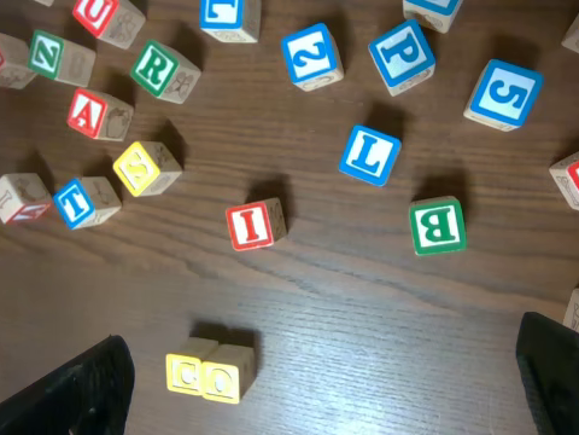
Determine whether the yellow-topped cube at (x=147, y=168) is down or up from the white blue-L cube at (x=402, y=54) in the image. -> down
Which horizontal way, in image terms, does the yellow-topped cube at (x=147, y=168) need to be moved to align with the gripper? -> right
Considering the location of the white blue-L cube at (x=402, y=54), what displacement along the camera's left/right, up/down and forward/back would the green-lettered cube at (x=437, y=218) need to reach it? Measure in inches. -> 0.9 to the left; 3.7 up; 0.2 back
